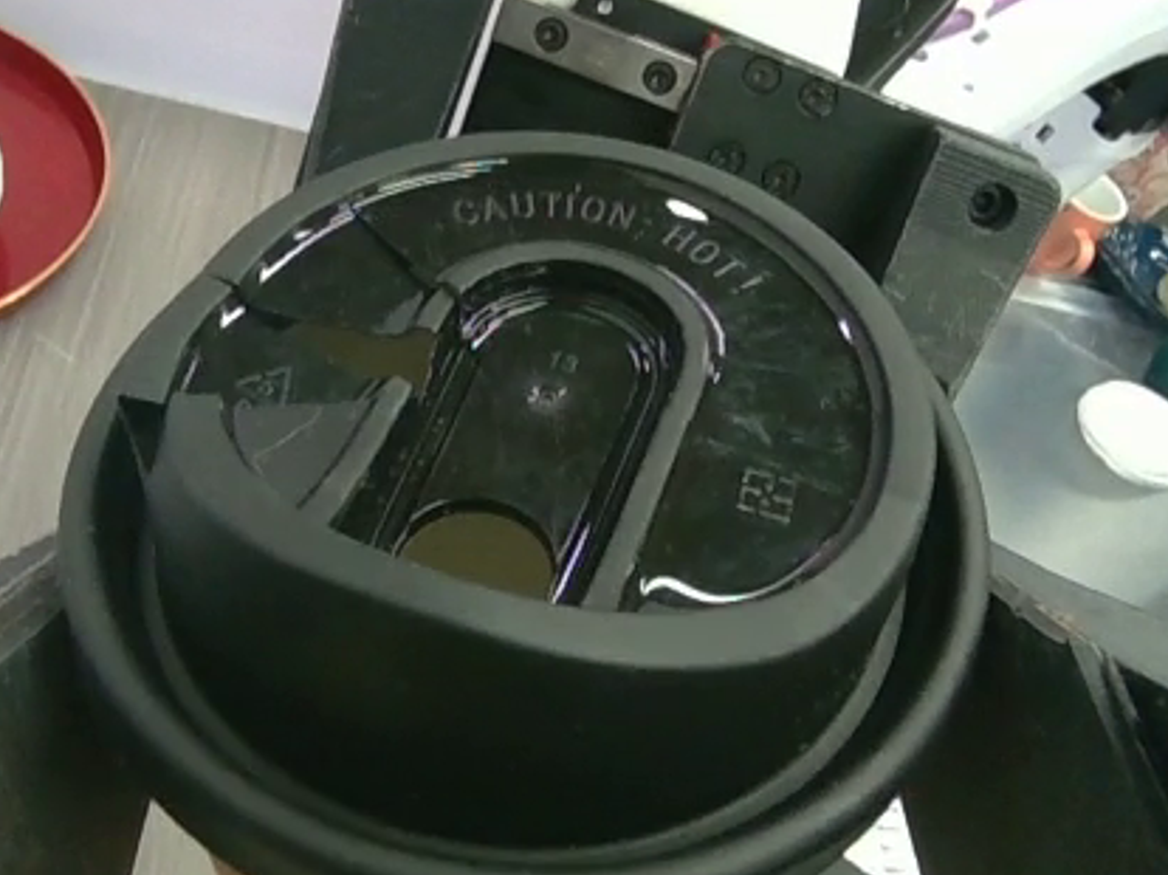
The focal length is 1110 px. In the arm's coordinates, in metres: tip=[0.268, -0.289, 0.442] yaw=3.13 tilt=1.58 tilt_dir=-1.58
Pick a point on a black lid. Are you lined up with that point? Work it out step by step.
Black lid: pixel (585, 351)
Going straight down, the gripper lands at: (522, 505)
Error right in the image ≈ -0.006 m (as if seen from straight overhead; perspective puts the point's pixel right of the landing spot)
Error up in the image ≈ -0.013 m (as if seen from straight overhead; perspective puts the point's pixel above the landing spot)
Image right, in the arm's axes = (cos(yaw), sin(yaw)) = (cos(3.13), sin(3.13)) = (-1.000, 0.012)
Image up, in the arm's axes = (-sin(yaw), cos(yaw)) = (-0.012, -1.000)
Move = error right × image right + error up × image up = -0.006 × (-1.000, 0.012) + (-0.013) × (-0.012, -1.000) = (0.006, 0.013) m
Goal = tip + move = (0.268, -0.289) + (0.006, 0.013) = (0.274, -0.276) m
Distance to move = √(0.006² + 0.013²) = 0.014 m
Lined up (within 0.02 m)? 0.014 < 0.02, so yes
